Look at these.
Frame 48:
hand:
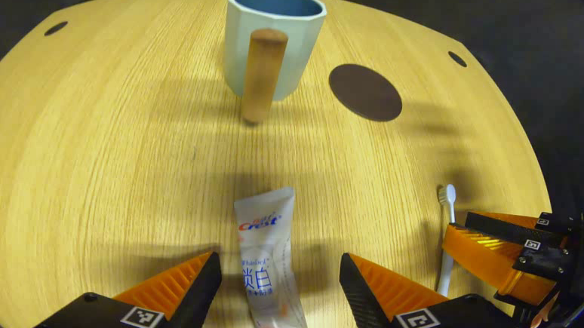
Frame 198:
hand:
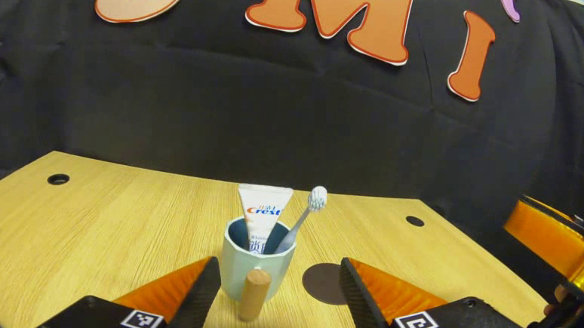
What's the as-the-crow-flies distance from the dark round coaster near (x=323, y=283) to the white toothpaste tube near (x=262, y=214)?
7.9 in
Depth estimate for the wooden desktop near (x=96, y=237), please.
10.8 in
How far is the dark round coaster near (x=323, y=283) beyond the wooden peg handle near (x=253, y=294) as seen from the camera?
5.3 in
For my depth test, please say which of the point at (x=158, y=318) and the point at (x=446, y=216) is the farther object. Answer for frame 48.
the point at (x=446, y=216)
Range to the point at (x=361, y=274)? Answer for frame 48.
4.6 in
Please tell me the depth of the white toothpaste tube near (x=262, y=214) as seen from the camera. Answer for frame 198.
8.8 in
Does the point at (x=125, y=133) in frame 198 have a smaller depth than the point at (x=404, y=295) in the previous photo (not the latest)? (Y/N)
N
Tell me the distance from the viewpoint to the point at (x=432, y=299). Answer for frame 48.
3.2 in
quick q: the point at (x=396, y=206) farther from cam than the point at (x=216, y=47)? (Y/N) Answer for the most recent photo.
Y
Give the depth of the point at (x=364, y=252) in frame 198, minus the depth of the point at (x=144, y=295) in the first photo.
13.6 in
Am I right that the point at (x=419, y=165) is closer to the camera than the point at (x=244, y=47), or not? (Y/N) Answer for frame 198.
N
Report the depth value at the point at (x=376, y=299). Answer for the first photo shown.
3.7 in
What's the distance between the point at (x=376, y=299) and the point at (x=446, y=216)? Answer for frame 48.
6.6 in
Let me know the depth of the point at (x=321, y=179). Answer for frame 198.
24.9 in
